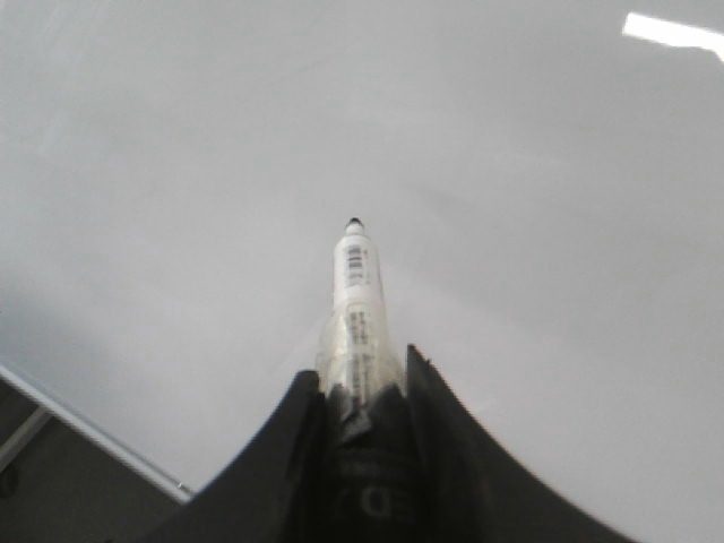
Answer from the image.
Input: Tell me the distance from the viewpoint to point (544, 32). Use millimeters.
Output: about 242 millimetres
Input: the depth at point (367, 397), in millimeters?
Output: about 98 millimetres
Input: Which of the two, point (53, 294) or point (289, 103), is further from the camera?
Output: point (53, 294)
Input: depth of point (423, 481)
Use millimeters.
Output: about 73 millimetres
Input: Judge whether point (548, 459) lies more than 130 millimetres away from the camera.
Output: yes
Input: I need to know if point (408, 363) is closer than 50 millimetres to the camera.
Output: no
